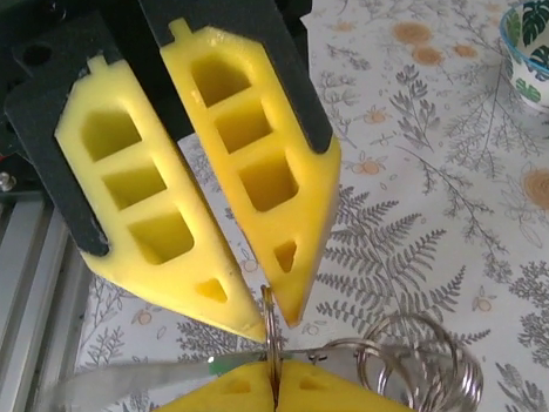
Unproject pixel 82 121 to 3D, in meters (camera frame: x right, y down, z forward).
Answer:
(-0.039, -0.017, 0.093)

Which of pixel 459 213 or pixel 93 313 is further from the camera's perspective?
pixel 459 213

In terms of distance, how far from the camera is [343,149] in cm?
35.8

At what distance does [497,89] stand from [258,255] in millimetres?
386

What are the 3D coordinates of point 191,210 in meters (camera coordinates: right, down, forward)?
(-0.017, 0.001, 0.092)

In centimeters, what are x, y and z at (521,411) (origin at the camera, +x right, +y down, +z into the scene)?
(12.9, 10.7, 23.7)

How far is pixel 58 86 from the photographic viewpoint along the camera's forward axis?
95 mm

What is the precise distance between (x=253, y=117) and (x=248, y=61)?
12 millimetres

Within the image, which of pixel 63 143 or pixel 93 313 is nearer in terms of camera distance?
pixel 63 143

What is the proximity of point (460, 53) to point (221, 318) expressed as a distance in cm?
42.8

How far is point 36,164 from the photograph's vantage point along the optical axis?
0.092 m

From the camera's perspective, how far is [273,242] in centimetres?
9.3

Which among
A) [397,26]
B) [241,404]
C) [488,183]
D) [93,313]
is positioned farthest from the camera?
[397,26]

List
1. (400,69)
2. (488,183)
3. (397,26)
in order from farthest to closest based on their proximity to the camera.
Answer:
(397,26) → (400,69) → (488,183)

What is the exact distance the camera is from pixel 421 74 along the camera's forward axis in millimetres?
417

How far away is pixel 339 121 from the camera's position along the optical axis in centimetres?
38.0

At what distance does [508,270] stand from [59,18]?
28.5cm

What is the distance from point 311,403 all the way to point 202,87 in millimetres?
67

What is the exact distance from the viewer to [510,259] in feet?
0.965

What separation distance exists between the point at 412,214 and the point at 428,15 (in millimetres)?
270

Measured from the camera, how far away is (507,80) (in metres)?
0.412

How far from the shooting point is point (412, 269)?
29.1cm
